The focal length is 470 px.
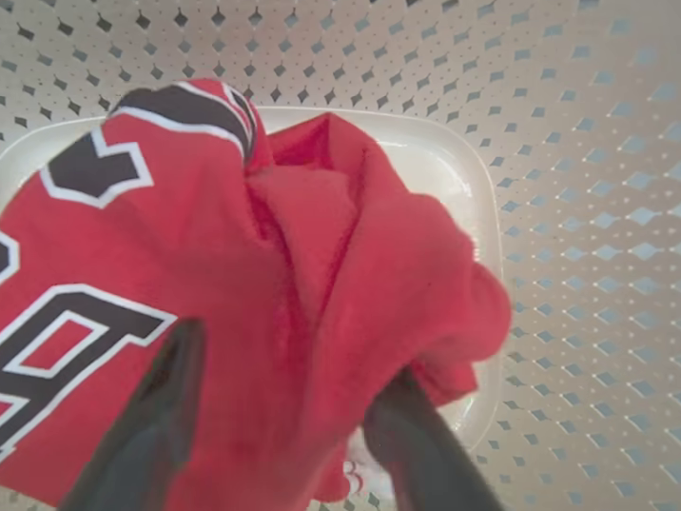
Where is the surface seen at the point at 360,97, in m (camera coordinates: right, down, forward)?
(0.008, -0.065, 0.197)

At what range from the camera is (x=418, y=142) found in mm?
196

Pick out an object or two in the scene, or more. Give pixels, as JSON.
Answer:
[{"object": "red clothes", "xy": [236, 226]}]

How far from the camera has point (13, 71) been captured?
153mm

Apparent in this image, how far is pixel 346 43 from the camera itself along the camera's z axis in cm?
17.3

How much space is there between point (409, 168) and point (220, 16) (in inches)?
3.67

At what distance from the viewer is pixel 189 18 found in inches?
6.17

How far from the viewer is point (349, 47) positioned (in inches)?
6.88

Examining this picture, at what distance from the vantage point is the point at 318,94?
0.651 feet

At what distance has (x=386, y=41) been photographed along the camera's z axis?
0.557ft

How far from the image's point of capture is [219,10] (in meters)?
0.155

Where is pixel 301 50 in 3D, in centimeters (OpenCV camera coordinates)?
(-1.5, -7.7, 17.7)
